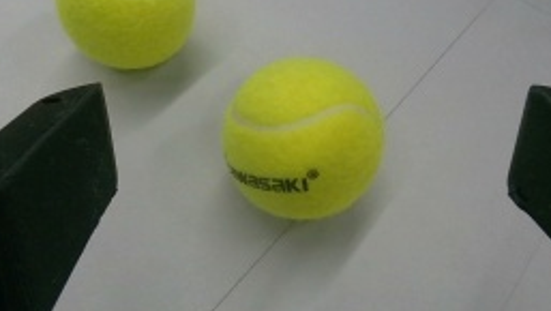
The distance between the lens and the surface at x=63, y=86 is 9 inches.
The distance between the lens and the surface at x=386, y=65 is 10 inches.
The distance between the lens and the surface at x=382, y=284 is 8 inches.
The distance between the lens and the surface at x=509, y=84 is 10 inches.
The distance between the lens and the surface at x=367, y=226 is 8 inches.
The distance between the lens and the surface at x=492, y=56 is 11 inches.
